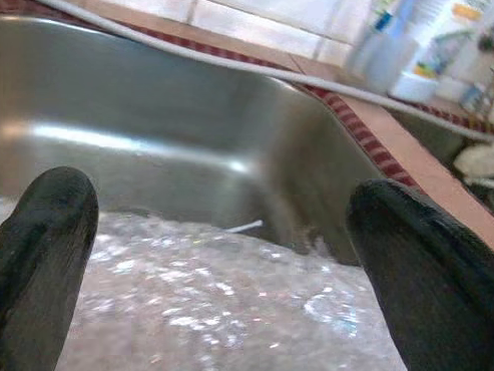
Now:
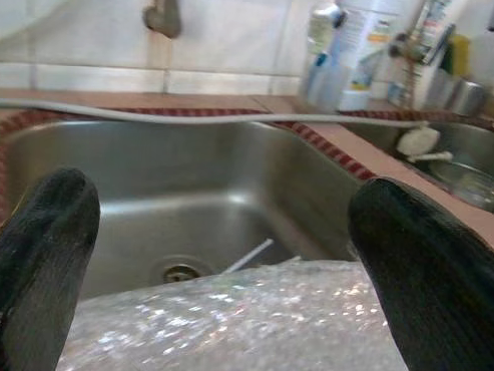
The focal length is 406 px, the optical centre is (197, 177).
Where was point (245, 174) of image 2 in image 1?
[256, 141]
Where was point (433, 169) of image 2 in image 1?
[492, 200]
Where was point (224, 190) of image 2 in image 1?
[227, 152]
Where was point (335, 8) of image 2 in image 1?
out of view
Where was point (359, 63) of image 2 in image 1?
[433, 41]
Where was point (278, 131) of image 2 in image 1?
[305, 98]
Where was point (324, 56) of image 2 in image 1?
[387, 17]
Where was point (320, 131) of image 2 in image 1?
[356, 110]
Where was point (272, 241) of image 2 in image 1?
[262, 223]
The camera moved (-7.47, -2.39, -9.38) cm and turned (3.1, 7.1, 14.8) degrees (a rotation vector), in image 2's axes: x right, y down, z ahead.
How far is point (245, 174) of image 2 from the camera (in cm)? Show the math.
Match in image 1: (256, 141)
Lens distortion: small
Corrected for the turn = (256, 141) rotated by (-3.1, -7.1, -14.8) degrees = (198, 156)
Disparity in x = 198 - 245 = -47 px
Pixels from centre = 198 - 197 = 1 px
Depth = (focal length * move right - pixels from centre * move ahead) / disparity = (406 * (-7.47) - 1 * (-9.38)) / (-47) = (-3032.82 - (-9.38)) / (-47) = -3023.44 / (-47) = 64.3 cm
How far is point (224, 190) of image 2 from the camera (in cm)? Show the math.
Match in image 1: (227, 152)
Lens distortion: small
Corrected for the turn = (227, 152) rotated by (-3.1, -7.1, -14.8) degrees = (173, 173)
Disparity in x = 173 - 224 = -51 px
Pixels from centre = 173 - 197 = -24 px
Depth = (focal length * move right - pixels from centre * move ahead) / disparity = (406 * (-7.47) - (-24) * (-9.38)) / (-51) = (-3032.82 - 225.12) / (-51) = -3257.94 / (-51) = 63.9 cm
